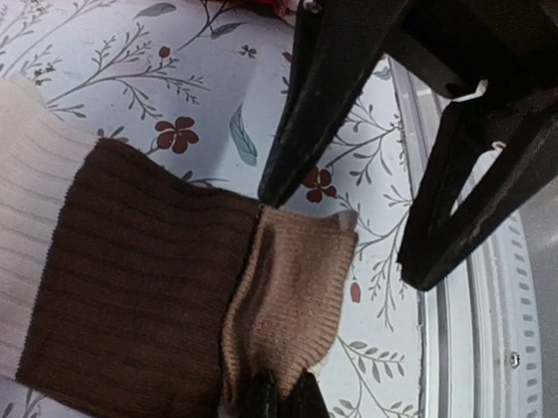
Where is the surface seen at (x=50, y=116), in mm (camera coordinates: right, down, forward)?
(-86, -35, 106)

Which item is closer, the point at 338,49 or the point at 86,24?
the point at 338,49

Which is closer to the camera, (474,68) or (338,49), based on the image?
(338,49)

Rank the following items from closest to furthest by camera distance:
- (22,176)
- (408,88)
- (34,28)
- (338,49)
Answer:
(338,49), (22,176), (34,28), (408,88)

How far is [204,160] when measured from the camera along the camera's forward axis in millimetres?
127

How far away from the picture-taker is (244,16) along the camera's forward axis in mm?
178

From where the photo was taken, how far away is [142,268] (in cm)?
9.3

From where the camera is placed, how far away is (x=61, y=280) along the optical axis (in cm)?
8.2

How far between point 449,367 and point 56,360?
160 millimetres

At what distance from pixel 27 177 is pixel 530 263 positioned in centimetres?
30.1

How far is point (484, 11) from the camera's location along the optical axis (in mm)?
70

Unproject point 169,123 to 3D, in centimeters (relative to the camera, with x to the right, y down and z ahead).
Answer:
(-4.4, -3.4, 12.7)

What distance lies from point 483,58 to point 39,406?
0.579ft

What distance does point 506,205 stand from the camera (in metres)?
0.076

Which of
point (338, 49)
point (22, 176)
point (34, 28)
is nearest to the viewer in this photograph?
point (338, 49)

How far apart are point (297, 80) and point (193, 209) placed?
52mm

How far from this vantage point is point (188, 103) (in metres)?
0.135

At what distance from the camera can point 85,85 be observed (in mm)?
118

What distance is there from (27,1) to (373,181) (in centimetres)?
20.5

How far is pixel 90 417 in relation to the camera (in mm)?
76

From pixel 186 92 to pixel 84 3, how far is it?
83 millimetres

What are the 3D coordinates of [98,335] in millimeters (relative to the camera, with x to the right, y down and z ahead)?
(-50, 35, 80)
